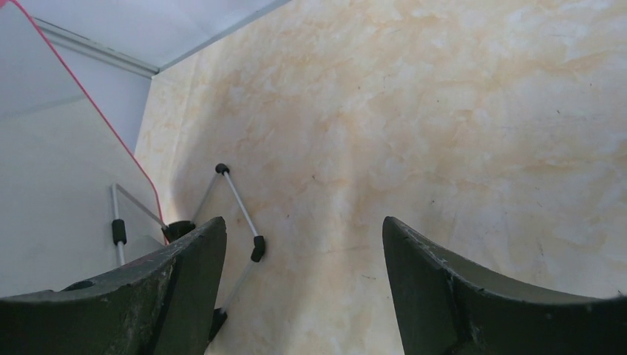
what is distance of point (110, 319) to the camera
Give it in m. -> The range from the camera to point (110, 319) is 0.061 m.
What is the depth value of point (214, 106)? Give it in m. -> Point (214, 106) appears at a camera distance of 0.478 m.
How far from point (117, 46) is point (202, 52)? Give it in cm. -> The actual distance between point (202, 52) and point (117, 46) is close to 31.2 cm.
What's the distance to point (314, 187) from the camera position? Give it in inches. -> From where the picture was taken, point (314, 187) is about 11.1 in away.
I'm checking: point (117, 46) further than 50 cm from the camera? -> yes
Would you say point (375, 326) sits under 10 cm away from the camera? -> no
